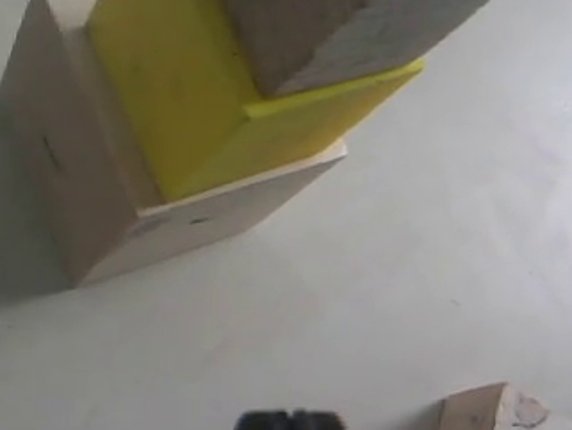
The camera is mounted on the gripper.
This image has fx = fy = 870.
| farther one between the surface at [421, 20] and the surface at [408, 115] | The surface at [408, 115] |
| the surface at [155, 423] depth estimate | 315 millimetres |
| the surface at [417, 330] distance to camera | 379 millimetres |
